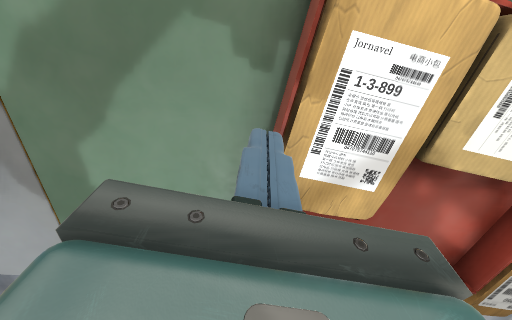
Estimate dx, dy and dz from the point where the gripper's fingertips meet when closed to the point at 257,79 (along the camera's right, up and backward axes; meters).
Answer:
(-0.005, 0.069, -0.059)

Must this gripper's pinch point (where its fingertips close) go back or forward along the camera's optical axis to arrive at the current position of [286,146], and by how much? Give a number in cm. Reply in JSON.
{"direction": "forward", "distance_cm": 2.9}

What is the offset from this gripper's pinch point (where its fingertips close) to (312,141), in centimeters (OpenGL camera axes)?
(4.3, 0.3, -2.6)

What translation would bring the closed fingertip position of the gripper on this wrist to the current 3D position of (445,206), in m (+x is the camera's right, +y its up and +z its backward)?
(0.242, -0.074, -0.117)

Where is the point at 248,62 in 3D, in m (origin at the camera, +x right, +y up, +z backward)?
(-0.007, 0.097, -0.204)

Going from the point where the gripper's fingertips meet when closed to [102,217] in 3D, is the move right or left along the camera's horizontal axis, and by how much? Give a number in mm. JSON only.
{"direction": "left", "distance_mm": 45}

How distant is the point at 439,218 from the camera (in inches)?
10.92

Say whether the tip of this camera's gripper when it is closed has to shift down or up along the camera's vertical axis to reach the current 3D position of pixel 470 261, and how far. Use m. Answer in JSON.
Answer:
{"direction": "down", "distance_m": 0.160}

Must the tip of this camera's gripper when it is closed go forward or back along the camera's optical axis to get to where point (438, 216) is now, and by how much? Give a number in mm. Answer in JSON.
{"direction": "forward", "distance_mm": 124}

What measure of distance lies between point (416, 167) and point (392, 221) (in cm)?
8.3

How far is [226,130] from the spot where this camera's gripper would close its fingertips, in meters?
0.094

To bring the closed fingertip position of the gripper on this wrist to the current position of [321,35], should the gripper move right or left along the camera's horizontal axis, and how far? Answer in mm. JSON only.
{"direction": "right", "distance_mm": 41}

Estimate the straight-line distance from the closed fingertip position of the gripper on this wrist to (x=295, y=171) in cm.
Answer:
5.5

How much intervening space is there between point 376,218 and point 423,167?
0.282 feet

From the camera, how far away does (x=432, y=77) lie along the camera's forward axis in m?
0.155

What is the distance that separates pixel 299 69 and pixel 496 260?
36.3cm

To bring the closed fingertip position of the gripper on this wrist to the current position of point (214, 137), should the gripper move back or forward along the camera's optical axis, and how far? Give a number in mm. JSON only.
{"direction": "forward", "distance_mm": 86}

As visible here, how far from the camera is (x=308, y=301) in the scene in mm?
46

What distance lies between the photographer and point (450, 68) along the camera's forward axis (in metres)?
0.153

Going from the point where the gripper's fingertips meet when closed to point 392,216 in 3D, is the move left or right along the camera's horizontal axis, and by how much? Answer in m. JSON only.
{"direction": "right", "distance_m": 0.177}
